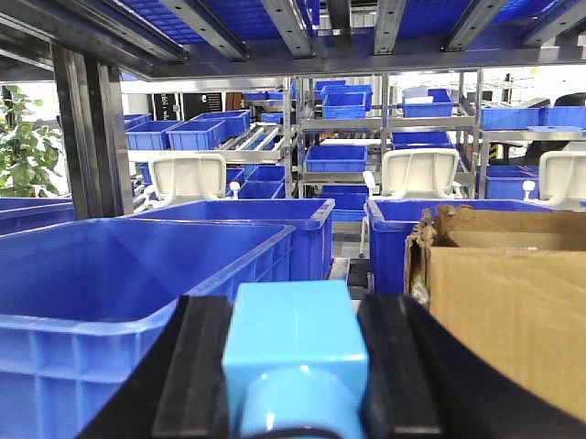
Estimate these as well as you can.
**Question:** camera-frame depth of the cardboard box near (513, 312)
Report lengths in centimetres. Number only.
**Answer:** 31.1

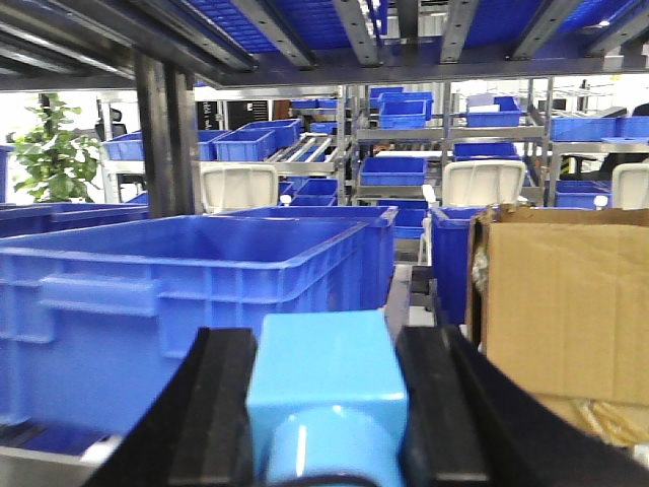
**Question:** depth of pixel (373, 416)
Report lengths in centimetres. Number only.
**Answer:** 8.7

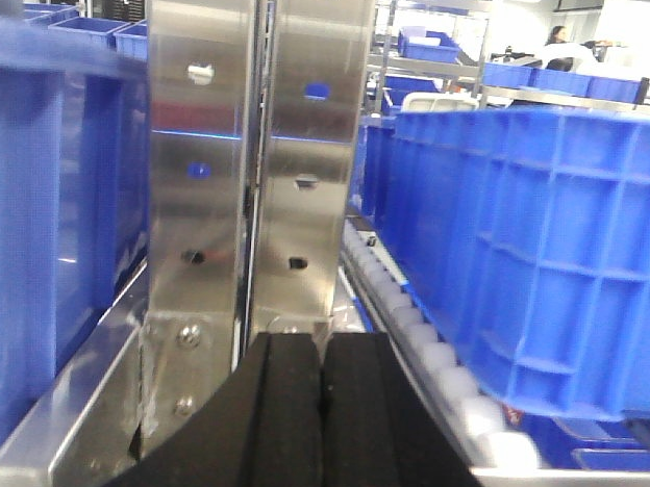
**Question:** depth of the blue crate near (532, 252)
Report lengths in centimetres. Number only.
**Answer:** 26.9

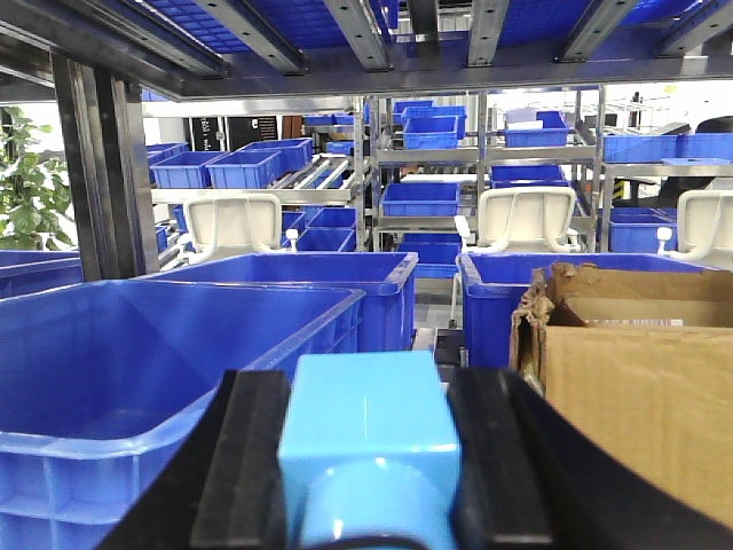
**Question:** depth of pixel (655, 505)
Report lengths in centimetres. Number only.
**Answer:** 7.2

